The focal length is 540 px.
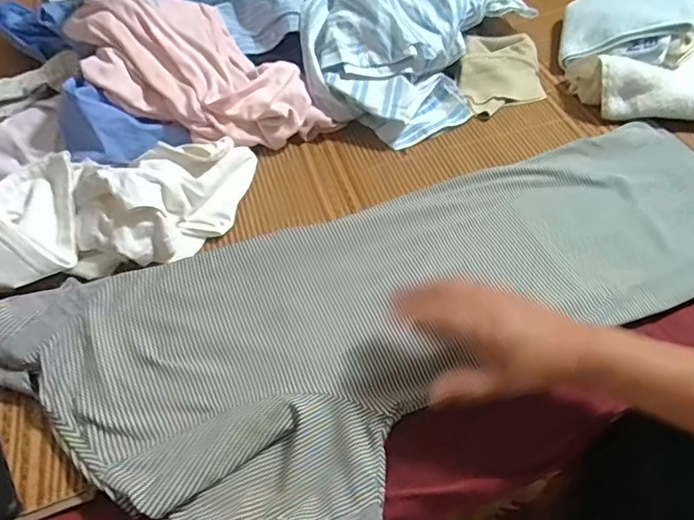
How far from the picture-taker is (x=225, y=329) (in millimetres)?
556

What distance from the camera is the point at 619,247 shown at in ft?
1.836

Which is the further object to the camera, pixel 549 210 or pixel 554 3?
pixel 554 3

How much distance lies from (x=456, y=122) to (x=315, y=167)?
0.676 ft

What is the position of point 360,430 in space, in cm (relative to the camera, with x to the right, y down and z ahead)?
(1.3, 14.6, 46.4)

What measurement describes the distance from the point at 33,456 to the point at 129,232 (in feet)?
0.754

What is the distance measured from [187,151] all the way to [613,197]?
504 mm

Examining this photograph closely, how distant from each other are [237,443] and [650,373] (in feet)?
1.127

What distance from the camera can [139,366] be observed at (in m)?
0.545

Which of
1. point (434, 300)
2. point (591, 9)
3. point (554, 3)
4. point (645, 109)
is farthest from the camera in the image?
point (554, 3)

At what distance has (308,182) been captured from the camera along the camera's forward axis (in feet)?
2.321

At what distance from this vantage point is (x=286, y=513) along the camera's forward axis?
43.5cm

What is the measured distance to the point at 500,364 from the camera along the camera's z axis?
0.413 m

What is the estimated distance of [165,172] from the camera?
0.640 m

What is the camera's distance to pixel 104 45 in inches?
28.48

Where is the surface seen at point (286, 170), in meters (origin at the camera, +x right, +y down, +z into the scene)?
(-0.074, -0.116, 0.727)

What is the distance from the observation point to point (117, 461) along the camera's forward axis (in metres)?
0.477

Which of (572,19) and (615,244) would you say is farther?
(572,19)

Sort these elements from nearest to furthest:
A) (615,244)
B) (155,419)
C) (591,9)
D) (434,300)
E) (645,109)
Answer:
1. (434,300)
2. (155,419)
3. (615,244)
4. (645,109)
5. (591,9)

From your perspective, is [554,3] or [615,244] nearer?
[615,244]

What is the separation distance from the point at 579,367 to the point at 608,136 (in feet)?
1.355

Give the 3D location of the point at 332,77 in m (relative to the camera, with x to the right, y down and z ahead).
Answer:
(-0.016, -0.240, 0.731)

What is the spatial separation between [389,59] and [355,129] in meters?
0.103
